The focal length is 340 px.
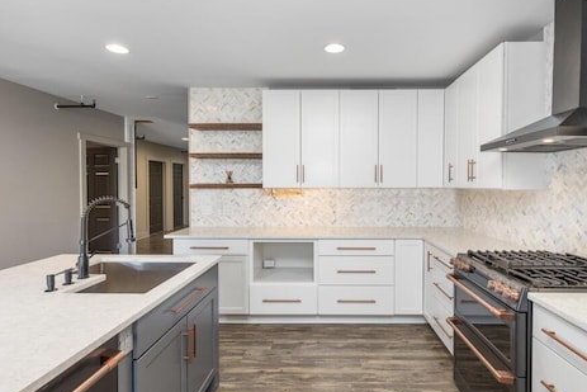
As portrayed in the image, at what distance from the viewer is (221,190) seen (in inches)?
162

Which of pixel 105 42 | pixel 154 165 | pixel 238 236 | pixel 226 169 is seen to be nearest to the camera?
pixel 105 42

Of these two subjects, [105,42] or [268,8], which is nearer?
[268,8]

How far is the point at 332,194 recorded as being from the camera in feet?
12.9

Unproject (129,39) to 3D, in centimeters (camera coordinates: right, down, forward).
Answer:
(-124, -120, 272)

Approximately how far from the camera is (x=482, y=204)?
128 inches

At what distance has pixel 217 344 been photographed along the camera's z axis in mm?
2375

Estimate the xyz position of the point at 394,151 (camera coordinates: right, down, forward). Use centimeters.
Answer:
(108, -47, 348)

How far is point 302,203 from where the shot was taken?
399 centimetres

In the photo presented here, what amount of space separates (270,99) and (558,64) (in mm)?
2490

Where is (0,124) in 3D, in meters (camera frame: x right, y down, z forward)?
(-3.25, -0.80, 4.12)

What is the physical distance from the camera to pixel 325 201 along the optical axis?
3.95m

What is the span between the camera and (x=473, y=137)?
269 cm

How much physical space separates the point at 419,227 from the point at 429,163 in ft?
2.67

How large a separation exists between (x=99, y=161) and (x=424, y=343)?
618 centimetres

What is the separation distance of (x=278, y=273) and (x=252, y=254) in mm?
480

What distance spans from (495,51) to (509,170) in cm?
86

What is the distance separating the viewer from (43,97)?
466 centimetres

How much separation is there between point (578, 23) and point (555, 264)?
4.36 feet

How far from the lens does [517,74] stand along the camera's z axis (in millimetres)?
2197

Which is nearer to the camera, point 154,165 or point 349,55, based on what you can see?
point 349,55

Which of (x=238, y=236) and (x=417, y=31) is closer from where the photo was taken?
(x=417, y=31)

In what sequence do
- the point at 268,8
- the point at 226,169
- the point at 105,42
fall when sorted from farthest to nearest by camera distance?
the point at 226,169 → the point at 105,42 → the point at 268,8
